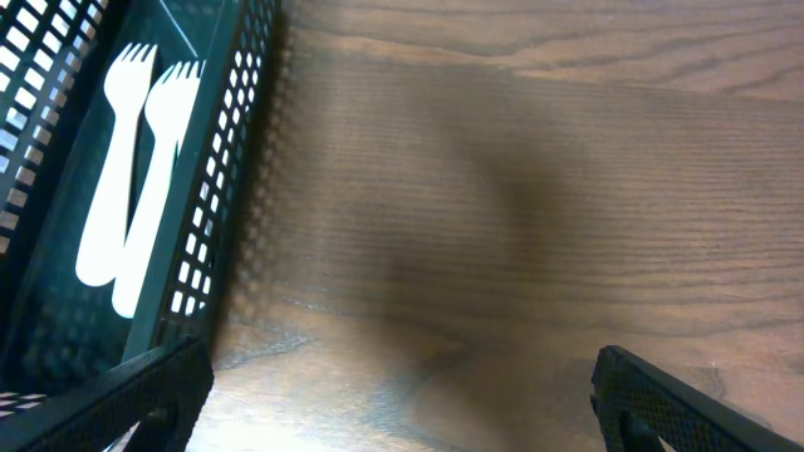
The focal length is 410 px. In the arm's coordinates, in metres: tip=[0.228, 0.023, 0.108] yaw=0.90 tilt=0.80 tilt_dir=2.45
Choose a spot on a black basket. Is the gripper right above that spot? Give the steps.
Black basket: pixel (68, 338)
Where the gripper would land: (391, 378)
Offset right in the image ≈ -0.163 m
Offset up in the image ≈ 0.016 m
Image right, in the arm's axes = (cos(yaw), sin(yaw)) = (cos(0.90), sin(0.90)) = (0.622, 0.783)
Image up, in the arm's axes = (-sin(yaw), cos(yaw)) = (-0.783, 0.622)
Move = offset right × image right + offset up × image up = -0.163 × (0.622, 0.783) + 0.016 × (-0.783, 0.622) = (-0.114, -0.118) m
Goal = tip + move = (0.228, 0.023) + (-0.114, -0.118) = (0.114, -0.095) m
Distance to move = √((-0.114)² + (-0.118)²) = 0.164 m
Lined up (within 0.02 m)? 0.164 ≥ 0.02, so no
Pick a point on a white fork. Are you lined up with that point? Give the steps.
White fork: pixel (127, 86)
Where the gripper would land: (391, 378)
Offset right in the image ≈ -0.165 m
Offset up in the image ≈ 0.165 m
Image right, in the arm's axes = (cos(yaw), sin(yaw)) = (cos(0.90), sin(0.90)) = (0.622, 0.783)
Image up, in the arm's axes = (-sin(yaw), cos(yaw)) = (-0.783, 0.622)
Move = offset right × image right + offset up × image up = -0.165 × (0.622, 0.783) + 0.165 × (-0.783, 0.622) = (-0.232, -0.027) m
Goal = tip + move = (0.228, 0.023) + (-0.232, -0.027) = (-0.004, -0.004) m
Distance to move = √((-0.232)² + (-0.027)²) = 0.234 m
Lined up (within 0.02 m)? 0.234 ≥ 0.02, so no
